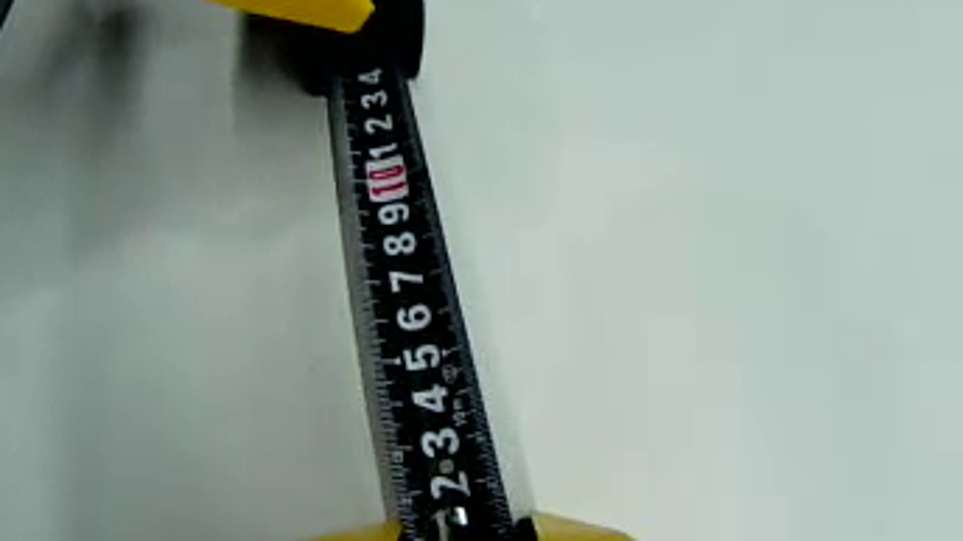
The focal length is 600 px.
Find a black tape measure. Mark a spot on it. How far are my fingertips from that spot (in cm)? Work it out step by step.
Where the fingertips would meet: pixel (466, 515), depth ≈ 12.5 cm
Black tape measure: pixel (446, 494), depth ≈ 11.4 cm
Forward = object depth − fingertip depth = 11.4 − 12.5 = -1.1 cm
Right of the fingertips ≈ -0.4 cm
Down from the fingertips ≈ -1.0 cm
Total distance = √(forward² + right² + down²) = √((-1.1)² + (-0.4)² + (-1.0)²) = 1.5 cm
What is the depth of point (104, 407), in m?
0.141
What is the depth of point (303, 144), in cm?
17.7
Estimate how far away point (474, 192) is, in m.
0.166
